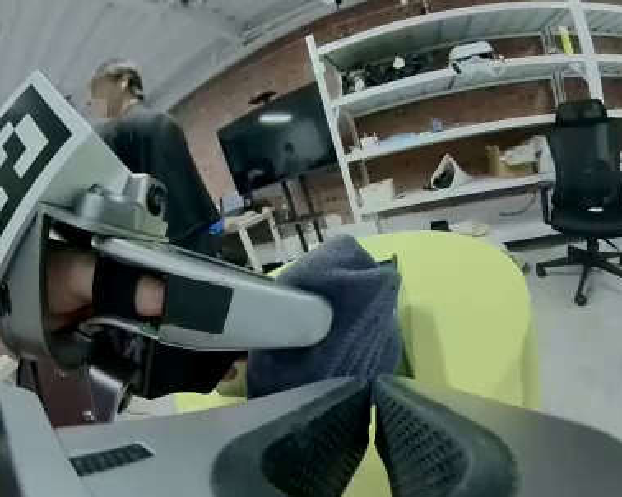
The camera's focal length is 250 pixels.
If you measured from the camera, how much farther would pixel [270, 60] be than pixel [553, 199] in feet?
4.4

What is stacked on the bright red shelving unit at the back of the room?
The shelving is white, not red; it holds assorted items.

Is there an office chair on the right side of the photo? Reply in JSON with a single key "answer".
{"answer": "yes"}

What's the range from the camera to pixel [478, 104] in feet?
5.9

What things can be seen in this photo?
Gripper jaws, a second hand-held gripper, a dark cloth, a yellow-green surface, a person, a screen on a stand, shelves with assorted items, and an office chair are in view.

